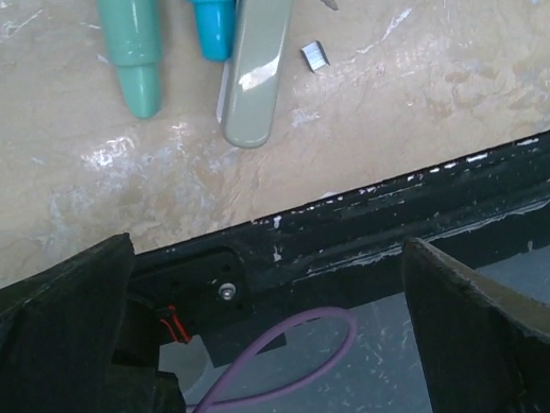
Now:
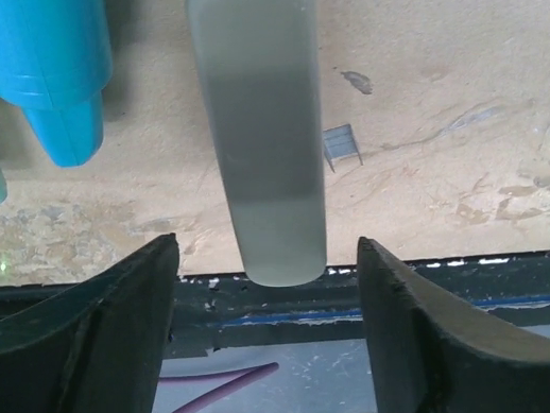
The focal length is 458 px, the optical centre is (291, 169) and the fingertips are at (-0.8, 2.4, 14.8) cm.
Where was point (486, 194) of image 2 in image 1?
[439, 84]
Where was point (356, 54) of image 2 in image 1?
out of view
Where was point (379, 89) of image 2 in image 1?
[341, 5]
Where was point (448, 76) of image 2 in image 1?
out of view
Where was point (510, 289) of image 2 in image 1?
[507, 194]
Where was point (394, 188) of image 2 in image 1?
[376, 87]
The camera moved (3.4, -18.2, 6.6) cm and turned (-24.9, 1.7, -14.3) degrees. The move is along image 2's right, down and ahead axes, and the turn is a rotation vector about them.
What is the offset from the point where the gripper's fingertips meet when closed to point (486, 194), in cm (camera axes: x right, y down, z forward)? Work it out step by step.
Same point in image 1: (439, 84)
Lens distortion: small
Without the rotation = (439, 84) rotated by (24.9, -1.7, 14.3) degrees = (496, -102)
Shift in y = -102 − 194 = -296 px
Pixels from centre = -102 − 169 = -271 px
Depth = (focal length × move down − pixels from centre × move ahead) ÷ shift = (458 × (-18.2) − (-271) × 6.6) ÷ (-296) = (-8335.6 − (-1788.6)) ÷ (-296) = -6547 ÷ (-296) = 22.1 cm
Right of the camera = (x − centre x) × depth ÷ focal length = (486 − 291) × 22.1 ÷ 458 = 9.4 cm
Down from the camera = (y − centre y) × depth ÷ focal length = (194 − 169) × 22.1 ÷ 458 = 1.2 cm
From the fingertips = (right, down, depth) − fingertips = (9.4, 1.2, 22.1) − (-0.8, 2.4, 14.8) = (10.2, -1.2, 7.3) cm
Would the fingertips close on that exact spot? no
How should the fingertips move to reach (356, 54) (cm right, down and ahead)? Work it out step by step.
Same point in image 1: out of view, so can't triangulate
Depth by eye ≈ 14.9 cm
Right of the camera = (x − centre x) × depth ÷ focal length = (356 − 291) × 14.9 ÷ 458 = 2.1 cm
Down from the camera = (y − centre y) × depth ÷ focal length = (54 − 169) × 14.9 ÷ 458 = -3.7 cm
From the fingertips = (right, down, depth) − fingertips = (2.1, -3.7, 14.9) − (-0.8, 2.4, 14.8) = (2.9, -6.1, 0.1) cm
Would the fingertips close on that exact spot? no
